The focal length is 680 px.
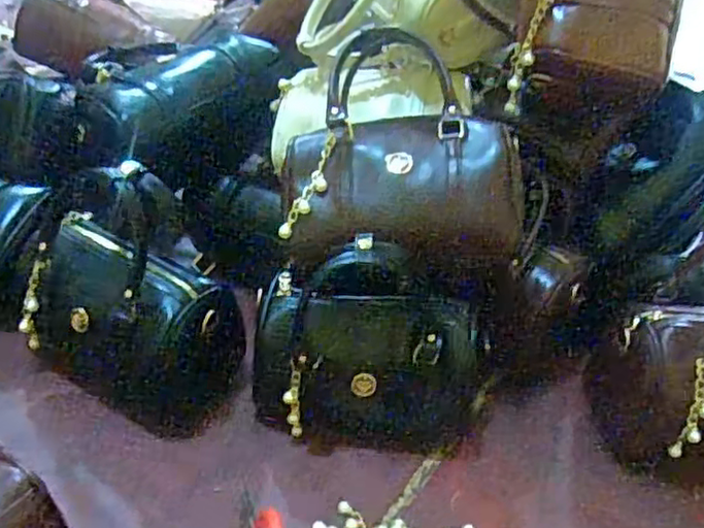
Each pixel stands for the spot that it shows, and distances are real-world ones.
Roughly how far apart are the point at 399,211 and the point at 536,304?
19.9 cm

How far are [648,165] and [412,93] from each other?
27.8 cm

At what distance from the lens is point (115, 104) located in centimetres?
74.6

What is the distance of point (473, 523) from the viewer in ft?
2.103

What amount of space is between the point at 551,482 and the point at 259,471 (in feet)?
0.956

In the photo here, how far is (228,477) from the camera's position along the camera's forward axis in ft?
2.126

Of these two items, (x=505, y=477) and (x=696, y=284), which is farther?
(x=696, y=284)

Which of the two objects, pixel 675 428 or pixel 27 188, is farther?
pixel 27 188

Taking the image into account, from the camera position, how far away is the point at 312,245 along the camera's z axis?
646 mm

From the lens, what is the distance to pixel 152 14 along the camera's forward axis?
131.7 cm

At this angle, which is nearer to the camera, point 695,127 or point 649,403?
point 649,403

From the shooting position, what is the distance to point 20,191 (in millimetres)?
791

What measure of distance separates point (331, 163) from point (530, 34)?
0.732ft

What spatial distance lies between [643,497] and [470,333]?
232mm

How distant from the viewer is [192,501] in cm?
62.1

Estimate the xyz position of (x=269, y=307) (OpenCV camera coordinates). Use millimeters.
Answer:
(-79, 42, 657)

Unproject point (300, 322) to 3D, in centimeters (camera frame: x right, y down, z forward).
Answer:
(-4.9, 5.6, 65.7)

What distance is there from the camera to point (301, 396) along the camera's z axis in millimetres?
673

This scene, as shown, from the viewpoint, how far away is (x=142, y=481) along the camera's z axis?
2.078ft

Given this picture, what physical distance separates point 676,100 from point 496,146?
0.271m

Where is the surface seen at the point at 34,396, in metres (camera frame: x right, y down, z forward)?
(-0.331, 0.138, 0.713)
